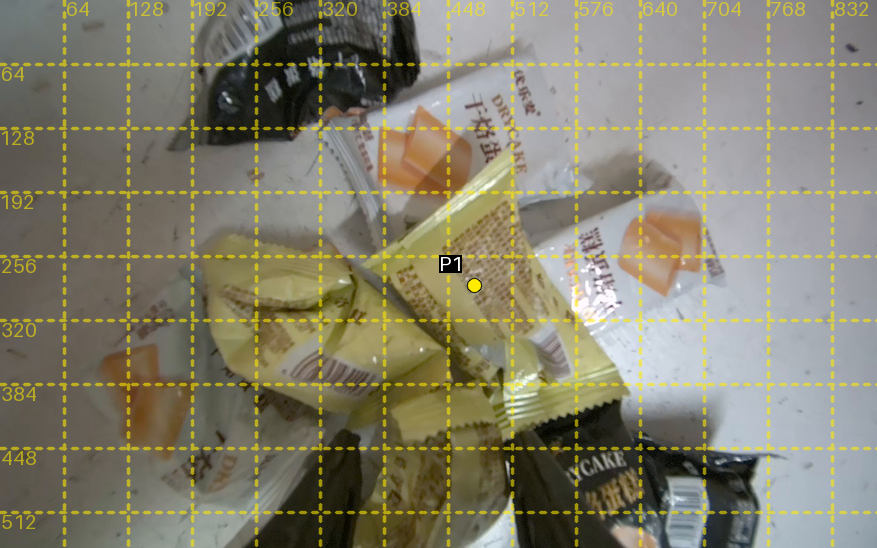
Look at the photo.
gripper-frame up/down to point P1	1.7 inches up
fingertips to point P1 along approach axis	0.6 inches
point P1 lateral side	Right
